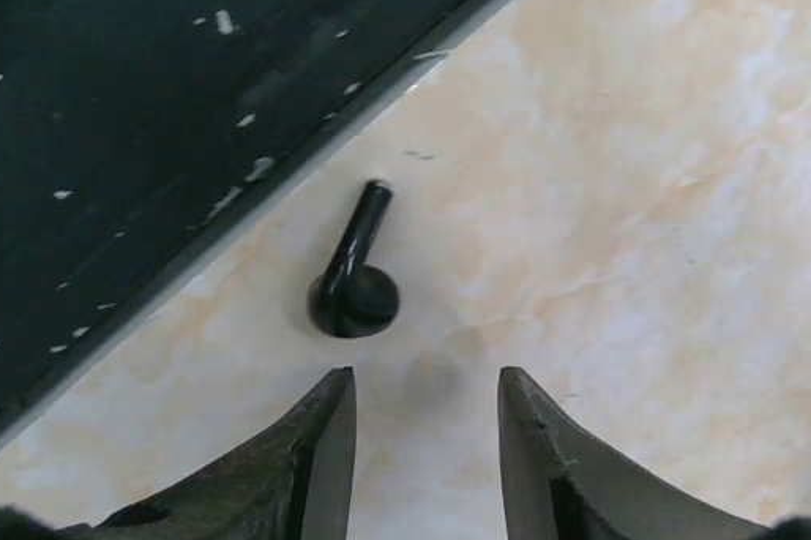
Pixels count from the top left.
How should I move, left or right, to get my gripper in line with the earbud at (354,294)? Left, as far as I can tell.
Along the approach axis only, how far from the fingertips to the earbud at (354,294), in centimetres? About 1.1 cm.
